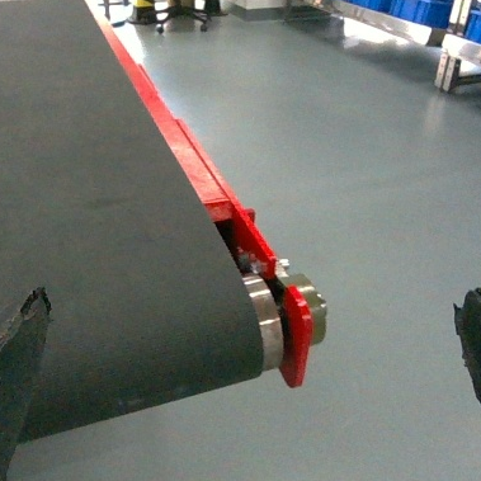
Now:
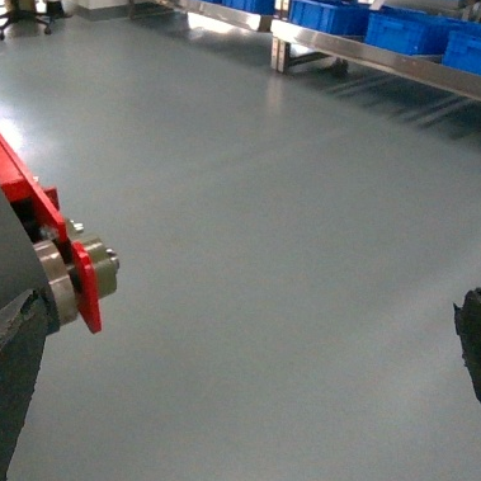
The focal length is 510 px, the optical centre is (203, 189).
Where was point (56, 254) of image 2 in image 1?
[266, 291]
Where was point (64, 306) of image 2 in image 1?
[271, 355]
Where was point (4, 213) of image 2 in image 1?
[210, 236]
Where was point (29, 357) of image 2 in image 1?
on the gripper
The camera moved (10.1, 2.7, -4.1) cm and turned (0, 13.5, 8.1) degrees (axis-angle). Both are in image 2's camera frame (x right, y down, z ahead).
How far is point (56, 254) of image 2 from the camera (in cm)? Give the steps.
Match in image 1: (266, 291)
Lens distortion: small
With the camera's turn undone = (266, 291) rotated by (0, -13.5, -8.1) degrees = (159, 289)
Disparity in x = 159 - 56 = 103 px
Pixels from centre = 159 - 203 = -44 px
Depth = (focal length × move right - pixels from centre × move ahead) / disparity = (510 × 10.1 - (-44) × (-4.1)) / 103 = (5151 - 180.4) / 103 = 4970.6 / 103 = 48.3 cm
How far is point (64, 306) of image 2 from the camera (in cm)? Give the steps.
Match in image 1: (271, 355)
Lens distortion: small
With the camera's turn undone = (271, 355) rotated by (0, -13.5, -8.1) degrees = (173, 351)
Disparity in x = 173 - 64 = 109 px
Pixels from centre = 173 - 203 = -30 px
Depth = (focal length × move right - pixels from centre × move ahead) / disparity = (510 × 10.1 - (-30) × (-4.1)) / 109 = (5151 - 123) / 109 = 5028 / 109 = 46.1 cm
